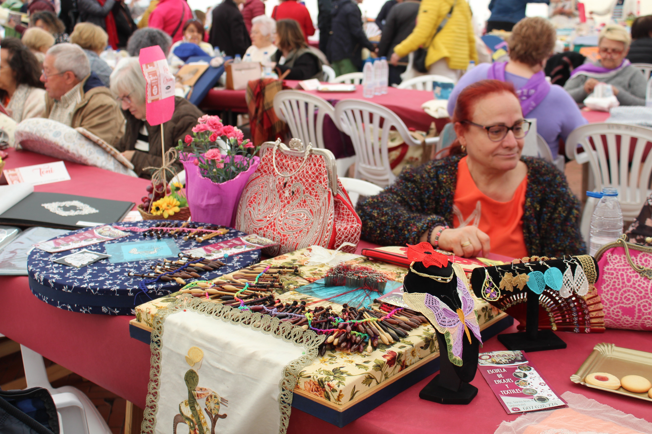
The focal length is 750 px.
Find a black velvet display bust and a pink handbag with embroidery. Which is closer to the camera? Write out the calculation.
Black velvet display bust: pixel (448, 371), depth ≈ 120.8 cm
Pink handbag with embroidery: pixel (298, 200), depth ≈ 166.7 cm
Compare the depths: 120.8 < 166.7
Closer to the camera: black velvet display bust
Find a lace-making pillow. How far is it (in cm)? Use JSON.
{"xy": [66, 145], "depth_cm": 247.2}
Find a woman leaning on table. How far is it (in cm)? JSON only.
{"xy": [481, 189], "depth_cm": 192.1}
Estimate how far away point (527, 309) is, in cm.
133.7
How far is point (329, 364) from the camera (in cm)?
117.6
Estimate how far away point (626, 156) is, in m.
2.649
